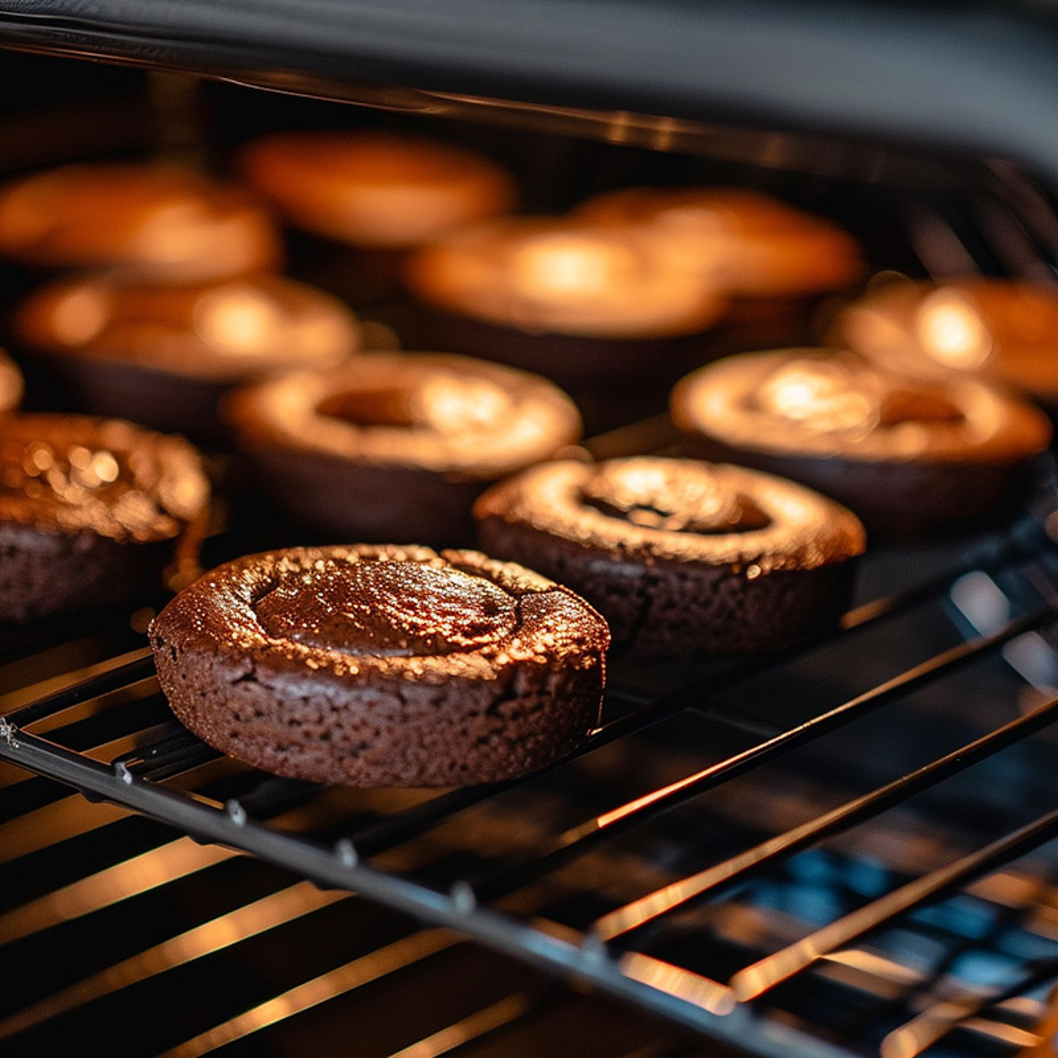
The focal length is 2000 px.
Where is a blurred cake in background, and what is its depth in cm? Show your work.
Pixel: (177, 341)
Edge pixels: (19, 347), (357, 333)
Apparent size = √((357 - 19)² + (347 - 333)²) = 338 px
Physical size ≈ 7.5 cm
Distance from the camera = focal length · physical size / apparent size = 2000 · 7.5 / 338 = 44.4 cm
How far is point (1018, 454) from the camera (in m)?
0.403
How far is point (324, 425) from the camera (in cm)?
39.8
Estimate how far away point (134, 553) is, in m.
0.352
